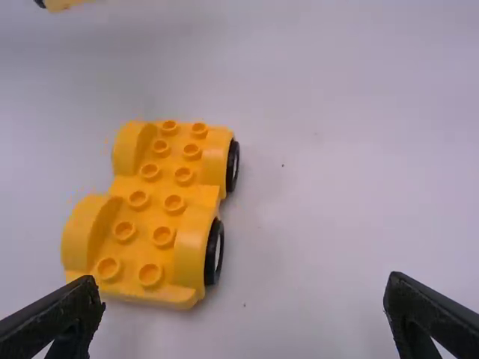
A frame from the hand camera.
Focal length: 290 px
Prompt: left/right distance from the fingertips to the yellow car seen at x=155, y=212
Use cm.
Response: Should be 3.7 centimetres left.

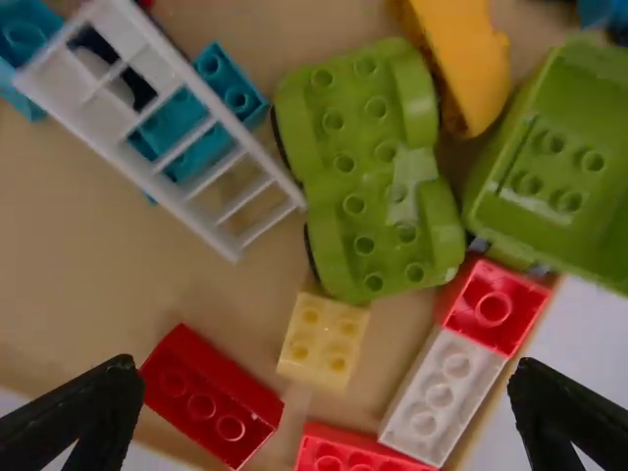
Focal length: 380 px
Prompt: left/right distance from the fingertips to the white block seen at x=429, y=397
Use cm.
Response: Should be 4.8 centimetres right.

